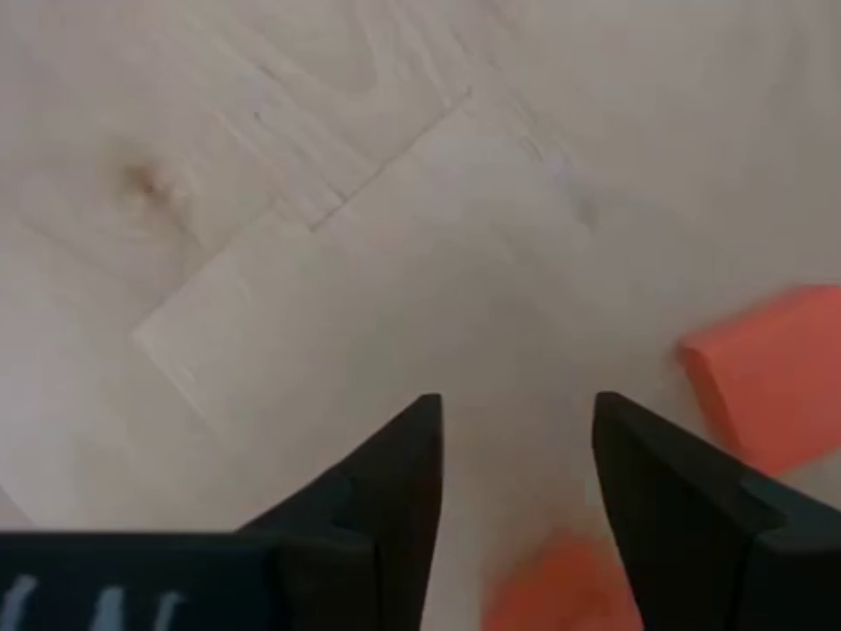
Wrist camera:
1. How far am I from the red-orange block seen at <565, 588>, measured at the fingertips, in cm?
Approximately 5 centimeters.
